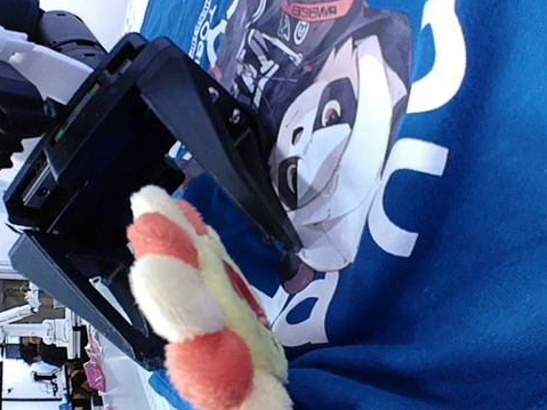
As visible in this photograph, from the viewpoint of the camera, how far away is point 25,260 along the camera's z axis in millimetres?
134

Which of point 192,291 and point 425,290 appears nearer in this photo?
point 192,291

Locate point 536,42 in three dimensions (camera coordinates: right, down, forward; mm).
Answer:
(60, -36, 70)

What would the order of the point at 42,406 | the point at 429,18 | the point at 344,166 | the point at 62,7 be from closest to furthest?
the point at 429,18 → the point at 344,166 → the point at 62,7 → the point at 42,406

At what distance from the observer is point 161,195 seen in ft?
0.28

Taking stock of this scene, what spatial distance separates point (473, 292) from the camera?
84 mm

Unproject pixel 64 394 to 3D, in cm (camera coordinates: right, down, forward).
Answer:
(-198.6, 186.4, 309.0)

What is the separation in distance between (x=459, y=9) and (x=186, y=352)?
0.10 m

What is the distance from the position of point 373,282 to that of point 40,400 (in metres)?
4.35

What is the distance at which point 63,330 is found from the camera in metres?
1.29

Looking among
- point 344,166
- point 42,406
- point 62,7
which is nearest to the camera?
point 344,166

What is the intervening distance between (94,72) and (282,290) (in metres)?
0.11

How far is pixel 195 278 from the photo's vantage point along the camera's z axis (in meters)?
0.07

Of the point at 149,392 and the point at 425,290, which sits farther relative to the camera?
the point at 149,392

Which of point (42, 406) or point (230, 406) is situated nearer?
point (230, 406)

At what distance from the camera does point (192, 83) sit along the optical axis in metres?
0.12

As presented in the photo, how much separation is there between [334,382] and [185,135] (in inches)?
3.48

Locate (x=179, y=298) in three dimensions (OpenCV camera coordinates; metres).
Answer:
(-0.016, 0.017, 0.066)

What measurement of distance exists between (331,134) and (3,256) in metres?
0.88

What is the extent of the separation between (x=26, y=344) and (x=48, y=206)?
4.14 m

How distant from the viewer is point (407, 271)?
100mm

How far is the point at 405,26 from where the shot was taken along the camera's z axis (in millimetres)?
106

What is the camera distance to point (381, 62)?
115 mm
